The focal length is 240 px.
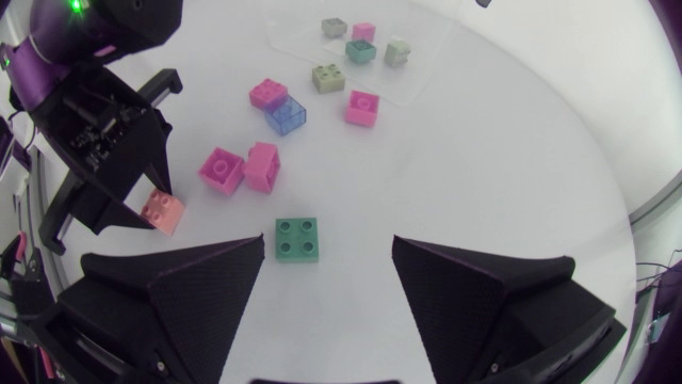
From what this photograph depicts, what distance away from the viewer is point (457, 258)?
61 mm

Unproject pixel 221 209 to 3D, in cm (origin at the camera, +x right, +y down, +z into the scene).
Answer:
(-9.8, 2.6, 19.9)

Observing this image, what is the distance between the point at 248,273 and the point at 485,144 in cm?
29.7

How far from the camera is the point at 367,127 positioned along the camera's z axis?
0.255 m

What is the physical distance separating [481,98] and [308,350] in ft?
1.274

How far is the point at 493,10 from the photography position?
38.4 centimetres

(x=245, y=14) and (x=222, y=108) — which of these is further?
(x=245, y=14)

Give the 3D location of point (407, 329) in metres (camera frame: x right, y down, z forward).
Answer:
(0.060, 0.118, 0.159)

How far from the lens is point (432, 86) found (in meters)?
0.305

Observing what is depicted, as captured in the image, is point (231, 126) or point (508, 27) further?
point (508, 27)

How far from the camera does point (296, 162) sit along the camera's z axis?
227mm

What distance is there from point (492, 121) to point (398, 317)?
0.290m

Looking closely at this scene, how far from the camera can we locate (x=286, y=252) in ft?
0.538

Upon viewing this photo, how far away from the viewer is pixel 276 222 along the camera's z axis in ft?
0.587

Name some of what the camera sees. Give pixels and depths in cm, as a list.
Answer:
- green brick (296,237): 17.4 cm

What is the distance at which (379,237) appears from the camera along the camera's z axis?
19.7 centimetres

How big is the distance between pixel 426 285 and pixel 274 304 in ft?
0.430

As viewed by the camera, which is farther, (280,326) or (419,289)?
(280,326)
